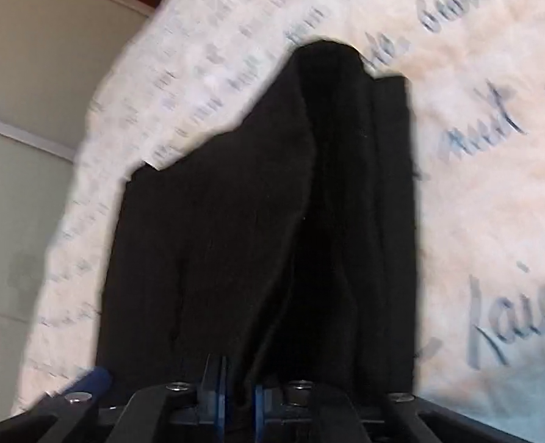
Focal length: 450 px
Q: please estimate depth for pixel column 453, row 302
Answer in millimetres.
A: About 127 mm.
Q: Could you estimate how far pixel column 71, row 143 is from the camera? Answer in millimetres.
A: About 1193 mm.
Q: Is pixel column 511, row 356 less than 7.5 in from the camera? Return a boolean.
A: True
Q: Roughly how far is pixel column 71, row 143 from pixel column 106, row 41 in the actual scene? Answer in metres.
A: About 0.451 m.
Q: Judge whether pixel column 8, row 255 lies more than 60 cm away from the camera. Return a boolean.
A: True
